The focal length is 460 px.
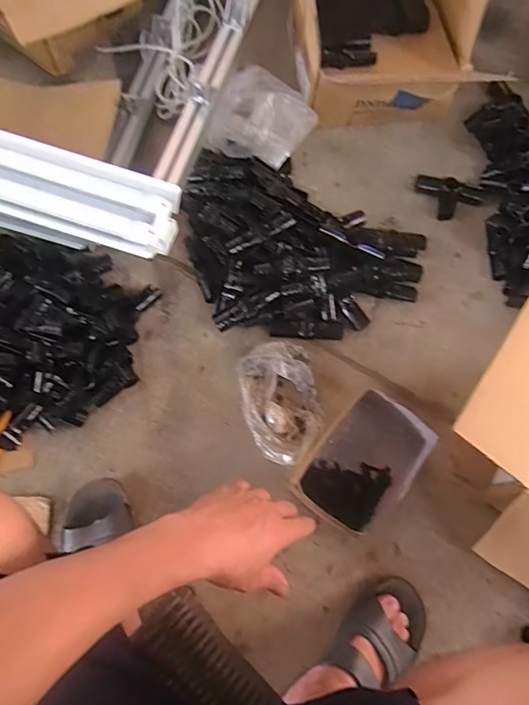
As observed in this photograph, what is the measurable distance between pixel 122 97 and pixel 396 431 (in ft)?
2.64

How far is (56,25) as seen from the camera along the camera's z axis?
92.3 centimetres

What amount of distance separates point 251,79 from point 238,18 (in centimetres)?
10.6

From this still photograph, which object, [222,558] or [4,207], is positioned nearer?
[222,558]

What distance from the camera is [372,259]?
2.783 feet

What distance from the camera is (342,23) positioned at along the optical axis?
986mm

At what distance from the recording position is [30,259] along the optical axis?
81.2cm

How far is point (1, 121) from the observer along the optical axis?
38.13 inches

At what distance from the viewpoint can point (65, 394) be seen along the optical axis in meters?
0.76

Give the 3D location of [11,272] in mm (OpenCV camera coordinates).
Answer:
(-433, -137, 794)

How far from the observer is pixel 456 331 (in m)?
0.86

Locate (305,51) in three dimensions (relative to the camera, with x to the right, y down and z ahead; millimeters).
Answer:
(82, -599, 922)

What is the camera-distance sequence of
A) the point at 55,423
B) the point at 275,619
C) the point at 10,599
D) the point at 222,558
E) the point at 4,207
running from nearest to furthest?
the point at 10,599
the point at 222,558
the point at 275,619
the point at 55,423
the point at 4,207

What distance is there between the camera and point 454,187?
94.4cm

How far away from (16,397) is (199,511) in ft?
1.56

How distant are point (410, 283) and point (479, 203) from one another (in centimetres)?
25.0

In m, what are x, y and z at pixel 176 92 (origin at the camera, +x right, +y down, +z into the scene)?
(-0.186, -0.547, 0.974)

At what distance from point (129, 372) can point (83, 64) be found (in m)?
0.70

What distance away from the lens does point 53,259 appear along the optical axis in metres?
0.82

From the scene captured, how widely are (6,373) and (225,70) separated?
0.66 meters

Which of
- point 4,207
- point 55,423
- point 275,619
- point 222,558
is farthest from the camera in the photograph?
point 4,207

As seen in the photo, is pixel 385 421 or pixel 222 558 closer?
pixel 222 558

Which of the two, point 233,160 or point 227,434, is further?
point 233,160
